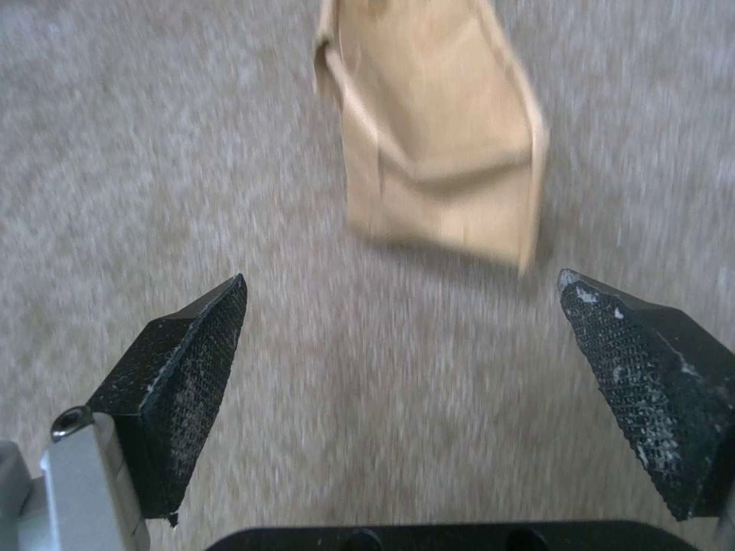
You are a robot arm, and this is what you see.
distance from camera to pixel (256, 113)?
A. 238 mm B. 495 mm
A. 238 mm

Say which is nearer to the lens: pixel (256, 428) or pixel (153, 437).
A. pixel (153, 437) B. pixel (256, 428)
A. pixel (153, 437)

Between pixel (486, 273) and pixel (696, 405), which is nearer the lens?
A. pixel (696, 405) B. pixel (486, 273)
A. pixel (696, 405)

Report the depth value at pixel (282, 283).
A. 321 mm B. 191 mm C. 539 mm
B. 191 mm

